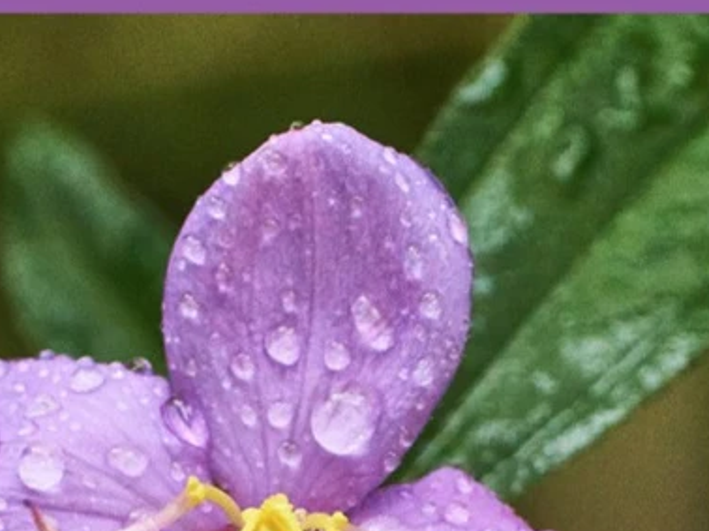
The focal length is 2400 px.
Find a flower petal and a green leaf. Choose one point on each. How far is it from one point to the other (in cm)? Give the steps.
Flower petal: at (317, 316), depth ≈ 10.8 cm
Green leaf: at (582, 233), depth ≈ 12.5 cm
Difference across the image ≈ 1.5 cm
Depth difference = 12.5 - 10.8 = 1.7 cm
Distance = √(difference across the image² + depth difference²) = √(1.5² + 1.7²) = 2.3 cm
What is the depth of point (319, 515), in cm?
10.8
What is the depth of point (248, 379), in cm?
10.8
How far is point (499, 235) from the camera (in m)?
0.125
